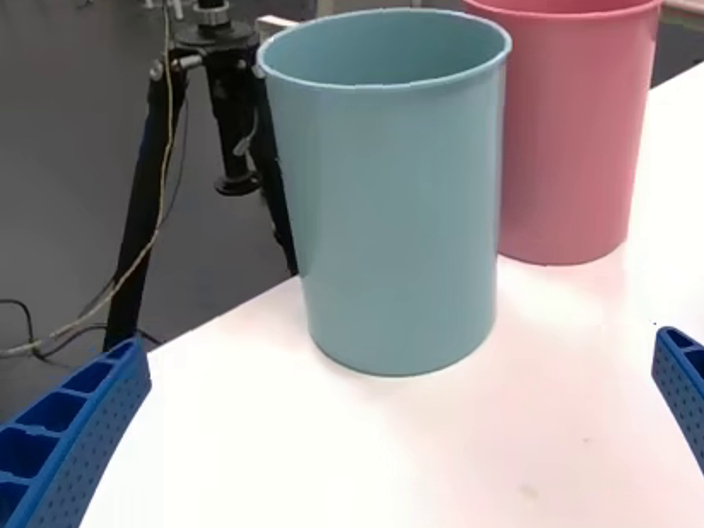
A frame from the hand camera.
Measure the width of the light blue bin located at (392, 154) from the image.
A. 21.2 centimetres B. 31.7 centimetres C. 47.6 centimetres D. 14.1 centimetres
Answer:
D
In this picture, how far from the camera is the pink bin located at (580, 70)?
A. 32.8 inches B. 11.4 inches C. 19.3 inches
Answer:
C
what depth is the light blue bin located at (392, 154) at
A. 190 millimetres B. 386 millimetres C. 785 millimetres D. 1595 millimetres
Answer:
B
